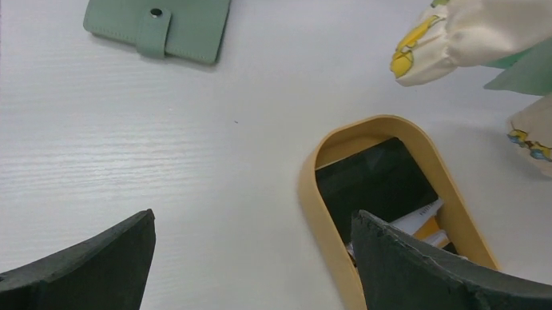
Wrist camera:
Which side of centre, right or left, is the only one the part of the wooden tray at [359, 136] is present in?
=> right
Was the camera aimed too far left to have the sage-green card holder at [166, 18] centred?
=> no
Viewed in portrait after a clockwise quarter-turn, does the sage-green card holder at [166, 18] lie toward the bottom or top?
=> top
